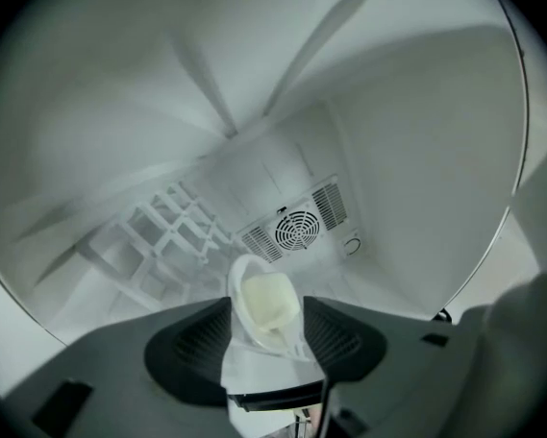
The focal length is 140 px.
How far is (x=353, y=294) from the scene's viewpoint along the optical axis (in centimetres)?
26.7

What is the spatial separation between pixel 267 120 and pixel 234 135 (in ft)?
0.166

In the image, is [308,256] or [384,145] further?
[308,256]

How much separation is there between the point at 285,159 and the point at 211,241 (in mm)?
145

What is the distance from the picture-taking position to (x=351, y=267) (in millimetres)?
313

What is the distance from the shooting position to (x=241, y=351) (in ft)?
0.842

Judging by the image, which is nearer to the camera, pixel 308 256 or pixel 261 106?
pixel 261 106

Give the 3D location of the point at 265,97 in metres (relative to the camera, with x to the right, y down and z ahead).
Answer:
(-0.004, -0.072, 0.072)

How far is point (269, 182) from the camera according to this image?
209 mm

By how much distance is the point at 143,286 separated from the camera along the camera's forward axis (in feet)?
0.191

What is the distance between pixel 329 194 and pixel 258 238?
143 millimetres

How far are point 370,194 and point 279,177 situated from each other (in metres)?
0.151

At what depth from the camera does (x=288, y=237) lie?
25.1cm

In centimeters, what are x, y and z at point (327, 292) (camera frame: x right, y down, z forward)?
(12.4, 16.7, 29.8)

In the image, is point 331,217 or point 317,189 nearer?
point 317,189

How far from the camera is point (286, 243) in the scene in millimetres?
259

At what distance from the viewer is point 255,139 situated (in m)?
0.179

